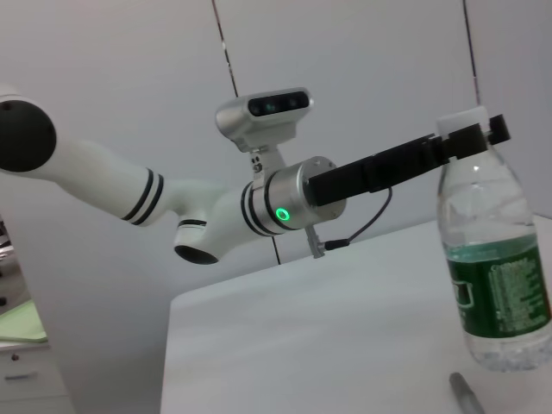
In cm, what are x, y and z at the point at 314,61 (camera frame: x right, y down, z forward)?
(5.3, -23.8, 85.1)

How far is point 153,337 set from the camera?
89.1 centimetres

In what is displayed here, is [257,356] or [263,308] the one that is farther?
[263,308]

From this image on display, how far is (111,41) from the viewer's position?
79.8 cm

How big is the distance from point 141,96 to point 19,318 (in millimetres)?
1150

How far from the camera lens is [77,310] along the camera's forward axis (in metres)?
0.862

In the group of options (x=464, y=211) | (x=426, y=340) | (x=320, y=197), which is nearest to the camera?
(x=464, y=211)

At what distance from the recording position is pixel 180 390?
57.1 cm

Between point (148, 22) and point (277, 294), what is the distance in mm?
455

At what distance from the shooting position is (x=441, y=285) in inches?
26.42

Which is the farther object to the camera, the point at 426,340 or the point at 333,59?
the point at 333,59

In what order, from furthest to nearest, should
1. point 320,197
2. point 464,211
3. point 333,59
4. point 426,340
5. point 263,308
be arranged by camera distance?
point 333,59 > point 263,308 > point 426,340 > point 320,197 > point 464,211

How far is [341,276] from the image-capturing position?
78.0 centimetres

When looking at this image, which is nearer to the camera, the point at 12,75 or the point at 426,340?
the point at 426,340

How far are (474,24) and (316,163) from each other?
1.748 ft

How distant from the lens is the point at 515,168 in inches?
34.05

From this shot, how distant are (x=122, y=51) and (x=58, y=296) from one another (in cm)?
40.3

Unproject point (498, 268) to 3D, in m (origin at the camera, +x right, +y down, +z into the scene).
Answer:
(0.153, 0.043, 0.374)

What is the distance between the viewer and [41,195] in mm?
814

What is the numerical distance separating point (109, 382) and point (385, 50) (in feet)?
2.379

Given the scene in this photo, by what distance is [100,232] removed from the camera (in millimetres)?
840

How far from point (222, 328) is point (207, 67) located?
1.332ft

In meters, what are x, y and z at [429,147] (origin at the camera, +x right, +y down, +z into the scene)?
(0.113, -0.046, 0.402)
